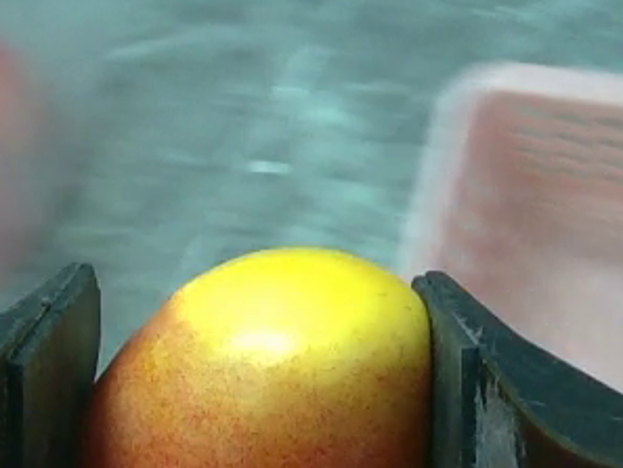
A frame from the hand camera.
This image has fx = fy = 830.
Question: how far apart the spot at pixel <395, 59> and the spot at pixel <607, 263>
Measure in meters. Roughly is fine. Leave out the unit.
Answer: 0.13

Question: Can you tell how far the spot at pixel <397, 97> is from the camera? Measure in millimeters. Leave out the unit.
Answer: 371

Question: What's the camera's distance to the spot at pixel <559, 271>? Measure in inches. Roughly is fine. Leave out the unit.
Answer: 13

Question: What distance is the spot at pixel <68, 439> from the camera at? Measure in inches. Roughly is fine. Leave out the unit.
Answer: 5

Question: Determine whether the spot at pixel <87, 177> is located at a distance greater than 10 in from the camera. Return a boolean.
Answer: true

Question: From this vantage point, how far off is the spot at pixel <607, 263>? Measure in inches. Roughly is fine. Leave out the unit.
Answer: 13

